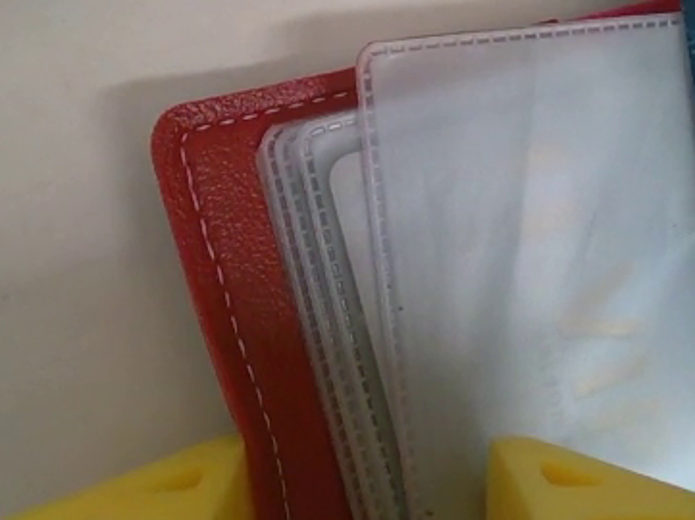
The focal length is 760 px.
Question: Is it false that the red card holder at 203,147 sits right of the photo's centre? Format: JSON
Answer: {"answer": "yes"}

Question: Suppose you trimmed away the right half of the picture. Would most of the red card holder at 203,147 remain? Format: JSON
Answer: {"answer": "yes"}

